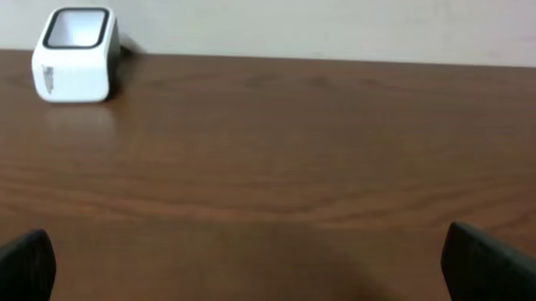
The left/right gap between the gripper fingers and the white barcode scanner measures 19.6 centimetres left.
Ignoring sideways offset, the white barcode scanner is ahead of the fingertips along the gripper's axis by 37.0 centimetres.
